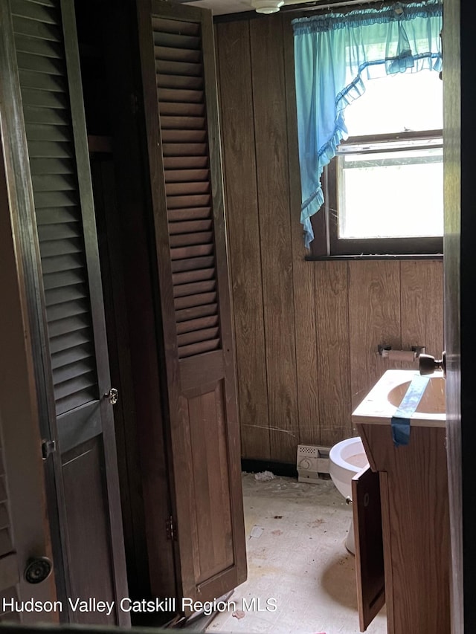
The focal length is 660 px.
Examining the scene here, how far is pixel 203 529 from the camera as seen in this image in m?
2.26

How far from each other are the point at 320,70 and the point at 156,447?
1780 millimetres

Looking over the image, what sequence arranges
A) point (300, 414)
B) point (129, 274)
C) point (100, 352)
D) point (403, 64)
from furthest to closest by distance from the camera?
point (300, 414) > point (403, 64) > point (129, 274) > point (100, 352)

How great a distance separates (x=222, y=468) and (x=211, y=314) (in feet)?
1.80

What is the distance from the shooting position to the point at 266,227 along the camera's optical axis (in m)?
3.23

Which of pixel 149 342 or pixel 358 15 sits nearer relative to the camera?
pixel 149 342

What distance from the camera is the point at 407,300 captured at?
9.93 feet

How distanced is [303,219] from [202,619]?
175 centimetres

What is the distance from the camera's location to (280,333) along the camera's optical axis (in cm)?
329

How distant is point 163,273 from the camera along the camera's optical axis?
2045mm

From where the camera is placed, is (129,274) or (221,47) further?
(221,47)

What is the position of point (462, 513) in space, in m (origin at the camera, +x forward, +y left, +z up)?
(0.61, -0.21, -0.18)

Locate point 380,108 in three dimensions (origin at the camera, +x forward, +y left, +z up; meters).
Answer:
(2.95, -0.63, 0.93)

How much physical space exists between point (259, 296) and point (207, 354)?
3.68 feet

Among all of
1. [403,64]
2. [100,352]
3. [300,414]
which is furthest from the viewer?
[300,414]

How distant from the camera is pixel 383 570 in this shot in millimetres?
2123

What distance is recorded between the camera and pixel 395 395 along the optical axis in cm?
218

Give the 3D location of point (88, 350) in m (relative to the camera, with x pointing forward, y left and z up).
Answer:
(1.73, 0.39, -0.09)

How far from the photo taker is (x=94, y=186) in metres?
2.12

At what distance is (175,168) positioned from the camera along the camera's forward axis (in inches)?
82.0

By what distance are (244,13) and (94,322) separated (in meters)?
1.93

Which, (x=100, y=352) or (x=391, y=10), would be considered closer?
(x=100, y=352)

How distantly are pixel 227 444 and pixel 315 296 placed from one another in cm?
111
